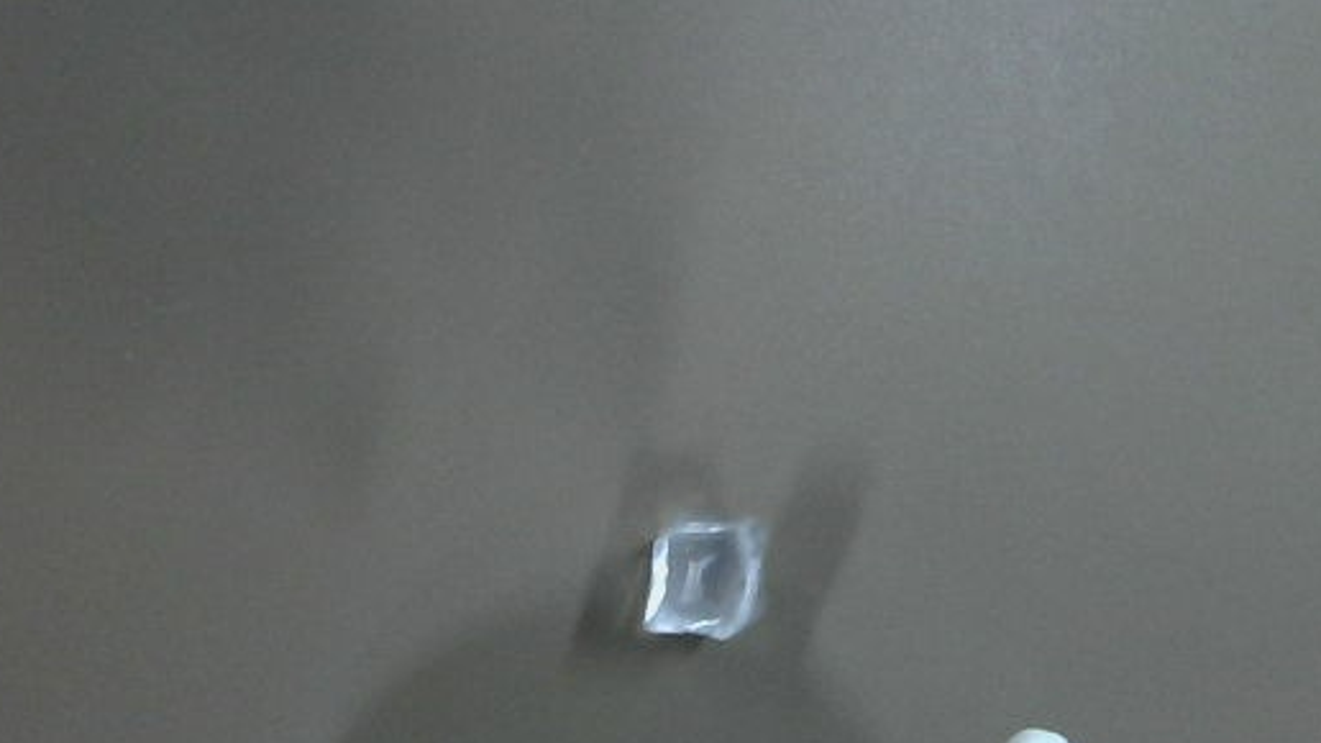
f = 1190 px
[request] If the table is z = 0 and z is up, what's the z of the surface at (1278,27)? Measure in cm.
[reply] 0.0 cm
